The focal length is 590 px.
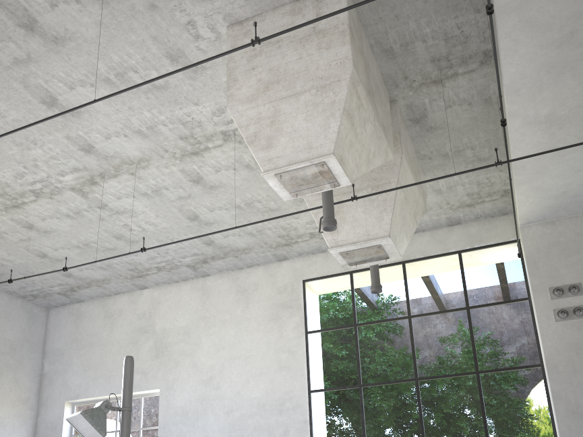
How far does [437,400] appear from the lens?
25.9 metres

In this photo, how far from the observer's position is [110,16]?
9.45 metres

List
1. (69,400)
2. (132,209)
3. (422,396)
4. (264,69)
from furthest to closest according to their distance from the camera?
(422,396)
(69,400)
(132,209)
(264,69)

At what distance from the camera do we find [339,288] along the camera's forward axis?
100 feet

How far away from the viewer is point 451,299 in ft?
112

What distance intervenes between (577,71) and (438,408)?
18.9 meters

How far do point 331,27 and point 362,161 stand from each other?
1918mm

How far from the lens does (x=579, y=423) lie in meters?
12.3

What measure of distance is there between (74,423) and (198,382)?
704cm

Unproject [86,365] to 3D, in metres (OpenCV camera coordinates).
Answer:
(-6.79, 4.85, 18.96)

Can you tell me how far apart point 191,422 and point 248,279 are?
458 centimetres

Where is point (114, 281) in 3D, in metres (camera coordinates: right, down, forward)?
(-5.63, 1.99, 18.64)

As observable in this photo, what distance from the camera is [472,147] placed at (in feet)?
42.6

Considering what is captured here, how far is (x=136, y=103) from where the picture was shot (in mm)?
11221

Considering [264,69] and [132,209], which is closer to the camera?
[264,69]

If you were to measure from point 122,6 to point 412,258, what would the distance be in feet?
32.8

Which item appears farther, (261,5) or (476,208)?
(476,208)

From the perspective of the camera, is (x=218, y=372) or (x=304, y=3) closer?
(x=304, y=3)

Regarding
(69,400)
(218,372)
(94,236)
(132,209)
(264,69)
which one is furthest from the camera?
(69,400)

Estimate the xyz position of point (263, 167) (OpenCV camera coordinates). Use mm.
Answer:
(-382, -687, 8291)

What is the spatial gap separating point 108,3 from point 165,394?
11.8m

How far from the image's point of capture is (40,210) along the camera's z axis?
14.5 meters

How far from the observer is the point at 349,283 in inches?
1196
